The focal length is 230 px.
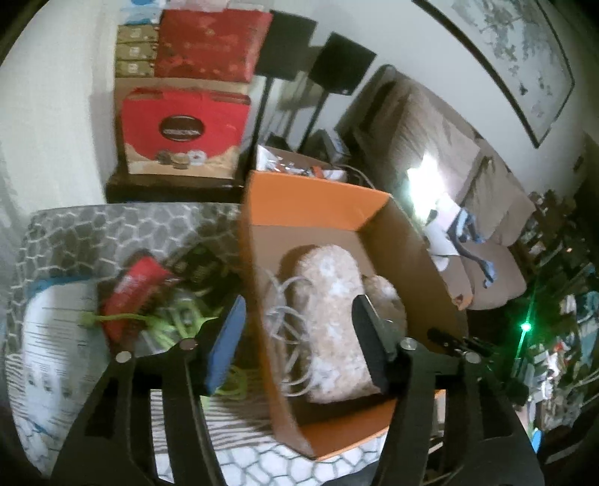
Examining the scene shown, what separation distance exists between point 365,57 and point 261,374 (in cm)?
93.8

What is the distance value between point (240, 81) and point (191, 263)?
51.1 centimetres

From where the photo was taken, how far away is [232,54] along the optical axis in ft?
1.375

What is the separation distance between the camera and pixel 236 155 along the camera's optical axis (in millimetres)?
591

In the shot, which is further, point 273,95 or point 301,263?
point 273,95

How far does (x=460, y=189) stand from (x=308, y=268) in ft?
3.582

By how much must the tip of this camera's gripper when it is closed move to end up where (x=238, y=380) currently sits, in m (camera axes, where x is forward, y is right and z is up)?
(0.051, -0.054, -0.093)

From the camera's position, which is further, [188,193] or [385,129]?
[385,129]

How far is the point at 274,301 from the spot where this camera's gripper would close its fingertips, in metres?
0.144

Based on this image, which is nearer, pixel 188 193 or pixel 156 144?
pixel 156 144

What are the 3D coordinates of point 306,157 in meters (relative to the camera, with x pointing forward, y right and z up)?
(0.768, 0.031, 0.293)

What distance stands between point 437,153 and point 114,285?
108.4 centimetres

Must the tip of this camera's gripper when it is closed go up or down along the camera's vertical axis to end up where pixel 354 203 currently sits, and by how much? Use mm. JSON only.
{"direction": "up", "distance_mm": 95}

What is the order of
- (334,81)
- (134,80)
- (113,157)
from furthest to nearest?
1. (334,81)
2. (113,157)
3. (134,80)

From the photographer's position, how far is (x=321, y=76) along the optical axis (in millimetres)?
687

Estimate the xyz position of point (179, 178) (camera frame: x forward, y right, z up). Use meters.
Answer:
(0.583, -0.336, 0.179)

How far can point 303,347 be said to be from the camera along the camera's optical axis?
225mm

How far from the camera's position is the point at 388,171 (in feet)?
2.302

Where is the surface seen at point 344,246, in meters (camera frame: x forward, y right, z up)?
(0.381, 0.078, -0.009)

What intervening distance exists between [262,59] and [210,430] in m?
0.794

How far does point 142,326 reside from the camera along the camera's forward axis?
17.8cm

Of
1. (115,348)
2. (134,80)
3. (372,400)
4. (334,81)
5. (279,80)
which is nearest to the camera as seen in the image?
(115,348)

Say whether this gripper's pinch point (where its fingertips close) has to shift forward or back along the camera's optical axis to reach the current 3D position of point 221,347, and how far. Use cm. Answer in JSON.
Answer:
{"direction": "back", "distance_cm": 5.0}

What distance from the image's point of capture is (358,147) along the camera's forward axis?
2.766 feet

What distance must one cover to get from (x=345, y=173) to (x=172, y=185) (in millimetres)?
587

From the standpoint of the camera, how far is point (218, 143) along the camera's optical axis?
0.540 metres

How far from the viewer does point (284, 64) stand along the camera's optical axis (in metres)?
0.541
